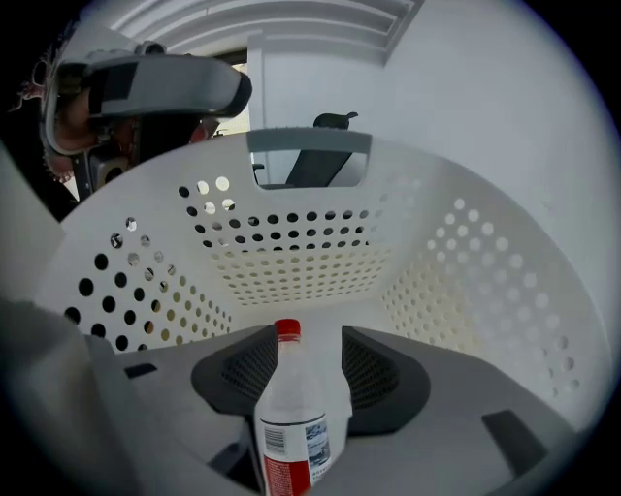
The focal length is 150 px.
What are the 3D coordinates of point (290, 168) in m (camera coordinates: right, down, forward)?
(-0.164, -0.757, 1.201)

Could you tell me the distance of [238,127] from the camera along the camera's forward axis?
83.7 cm

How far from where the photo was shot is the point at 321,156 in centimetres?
83.1

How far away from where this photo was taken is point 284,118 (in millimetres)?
897

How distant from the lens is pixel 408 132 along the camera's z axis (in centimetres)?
62.1

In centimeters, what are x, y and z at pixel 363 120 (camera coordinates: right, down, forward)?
(43.4, -105.7, 89.9)

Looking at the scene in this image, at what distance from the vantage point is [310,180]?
36.06 inches

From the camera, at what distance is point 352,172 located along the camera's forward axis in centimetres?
121.2

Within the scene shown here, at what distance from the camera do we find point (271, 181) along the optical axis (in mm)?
1288

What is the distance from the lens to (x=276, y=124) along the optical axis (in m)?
0.923

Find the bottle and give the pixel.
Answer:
(292, 426)

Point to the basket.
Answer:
(292, 254)
